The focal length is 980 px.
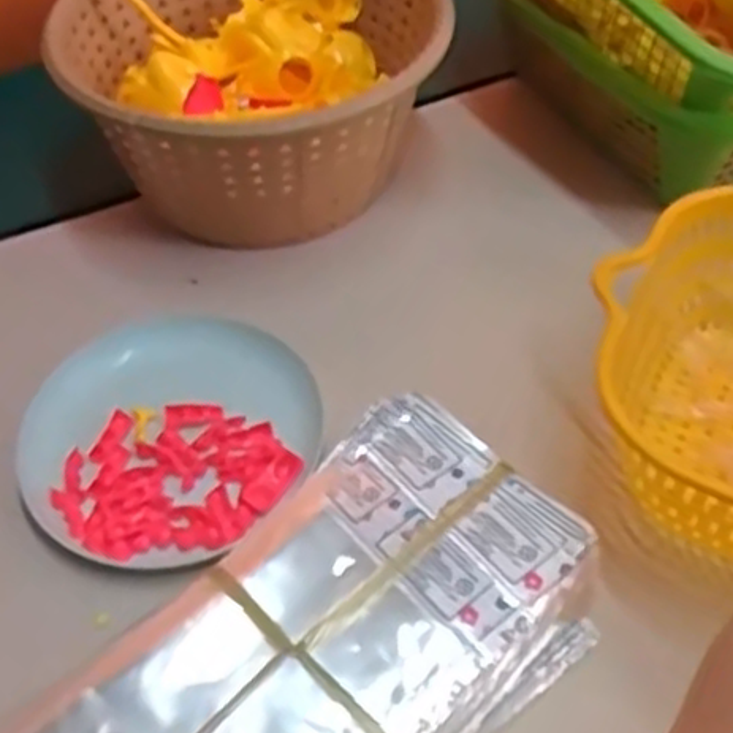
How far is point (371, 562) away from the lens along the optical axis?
16.03 inches

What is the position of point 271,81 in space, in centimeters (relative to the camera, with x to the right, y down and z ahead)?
(-5.9, -17.6, 59.6)

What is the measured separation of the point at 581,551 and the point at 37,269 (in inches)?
13.78

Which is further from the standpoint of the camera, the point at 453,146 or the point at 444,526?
the point at 453,146

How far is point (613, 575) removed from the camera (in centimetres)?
44.2

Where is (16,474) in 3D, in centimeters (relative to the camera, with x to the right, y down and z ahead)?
(-17.2, 5.3, 47.6)

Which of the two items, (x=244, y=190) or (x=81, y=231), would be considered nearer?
(x=244, y=190)

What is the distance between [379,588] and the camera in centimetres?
40.0

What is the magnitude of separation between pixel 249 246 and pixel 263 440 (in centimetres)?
14.2

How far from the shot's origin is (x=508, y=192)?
614mm

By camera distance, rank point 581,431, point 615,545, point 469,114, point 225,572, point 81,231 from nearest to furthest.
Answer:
1. point 225,572
2. point 615,545
3. point 581,431
4. point 81,231
5. point 469,114

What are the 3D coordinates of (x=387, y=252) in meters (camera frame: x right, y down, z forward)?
(0.012, -0.068, 0.578)

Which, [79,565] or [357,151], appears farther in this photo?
[357,151]

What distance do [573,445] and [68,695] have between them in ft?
0.87

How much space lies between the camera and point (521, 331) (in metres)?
0.55

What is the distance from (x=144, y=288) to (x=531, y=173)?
0.26m

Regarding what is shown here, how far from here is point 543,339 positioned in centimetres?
54.3

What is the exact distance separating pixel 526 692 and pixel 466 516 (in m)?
0.07

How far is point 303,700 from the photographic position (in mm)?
372

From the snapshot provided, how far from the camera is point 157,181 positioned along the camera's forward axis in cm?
54.3

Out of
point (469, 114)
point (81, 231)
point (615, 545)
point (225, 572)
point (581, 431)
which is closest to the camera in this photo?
point (225, 572)

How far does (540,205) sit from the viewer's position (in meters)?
0.61

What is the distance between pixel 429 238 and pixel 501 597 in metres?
0.25
